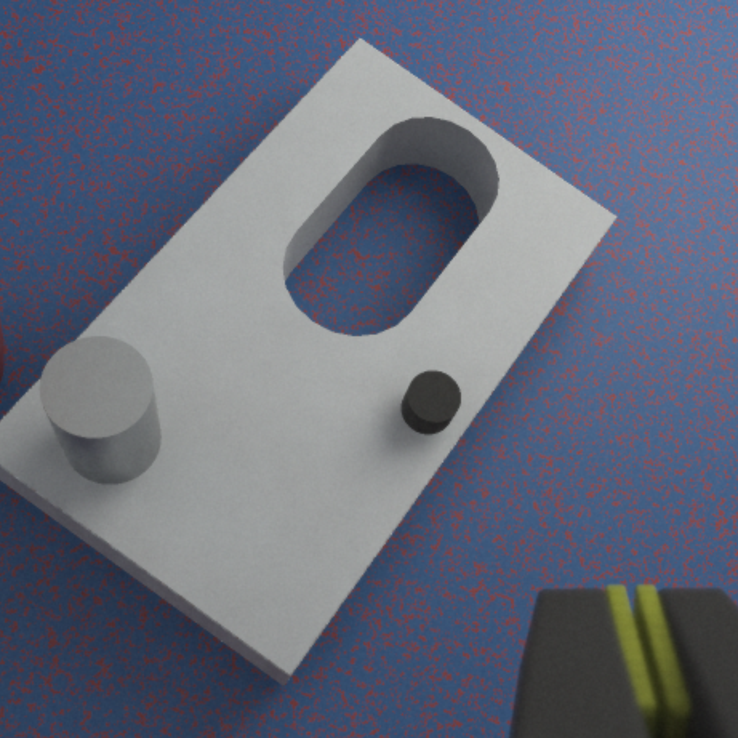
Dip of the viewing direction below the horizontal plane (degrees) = 68
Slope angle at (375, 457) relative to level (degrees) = 0
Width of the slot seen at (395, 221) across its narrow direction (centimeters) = 5
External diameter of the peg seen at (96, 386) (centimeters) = 3
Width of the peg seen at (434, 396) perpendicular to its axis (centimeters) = 2
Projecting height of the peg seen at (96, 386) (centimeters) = 5
